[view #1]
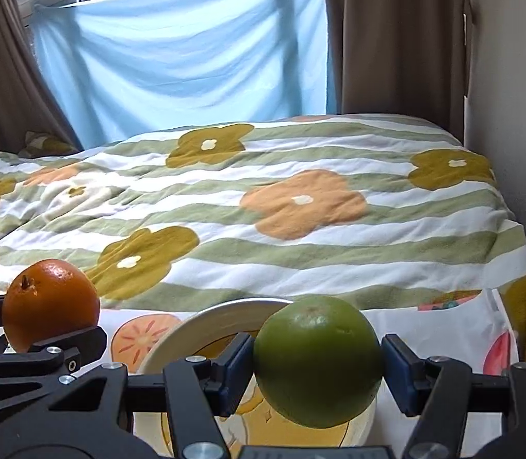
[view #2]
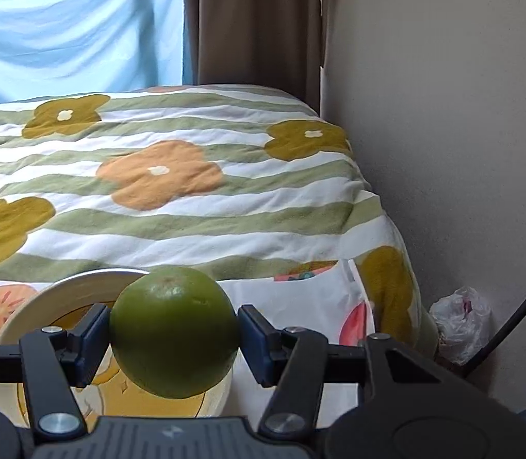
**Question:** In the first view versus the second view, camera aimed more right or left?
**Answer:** Left.

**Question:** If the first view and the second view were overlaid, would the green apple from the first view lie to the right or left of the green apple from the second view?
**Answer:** Right.

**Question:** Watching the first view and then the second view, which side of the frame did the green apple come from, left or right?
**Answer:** Right.

